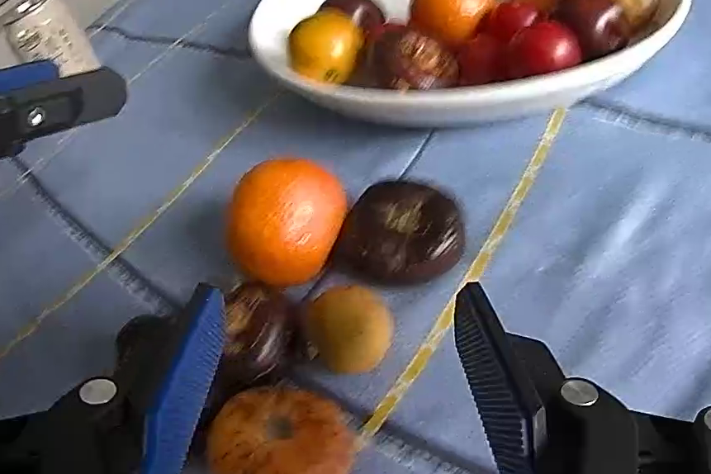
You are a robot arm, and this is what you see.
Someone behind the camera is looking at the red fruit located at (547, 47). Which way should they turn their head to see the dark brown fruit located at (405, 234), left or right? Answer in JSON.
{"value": "left"}
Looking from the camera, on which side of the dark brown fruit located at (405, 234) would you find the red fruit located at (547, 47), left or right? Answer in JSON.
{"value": "right"}
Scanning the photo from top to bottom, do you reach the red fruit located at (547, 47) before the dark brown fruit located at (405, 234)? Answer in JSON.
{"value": "yes"}
